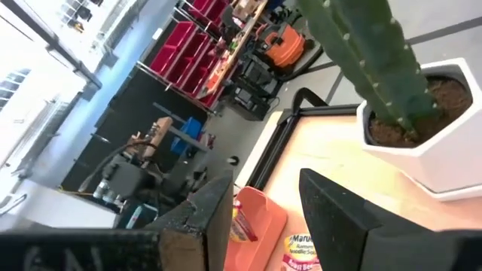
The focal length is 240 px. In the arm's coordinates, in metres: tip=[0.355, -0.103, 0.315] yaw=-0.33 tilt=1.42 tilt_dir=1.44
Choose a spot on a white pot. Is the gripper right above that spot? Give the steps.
White pot: at (422, 143)
Where the gripper would land: below the image
Gap right in the image ≈ 0.049 m
Gap up in the image ≈ 0.141 m
Image right, in the arm's axes = (cos(yaw), sin(yaw)) = (cos(-0.33), sin(-0.33)) = (0.946, -0.324)
Image up, in the arm's axes = (-sin(yaw), cos(yaw)) = (0.324, 0.946)
Move = gap right * image right + gap up * image up = 0.049 * (0.946, -0.324) + 0.141 * (0.324, 0.946) = (0.092, 0.118) m
New position = tip + move = (0.355, -0.103) + (0.092, 0.118) = (0.447, 0.015) m
Length of the move = sqrt(0.092^2 + 0.118^2) = 0.150 m
Lined up (within 0.02 m)? 0.150 >= 0.02, so no
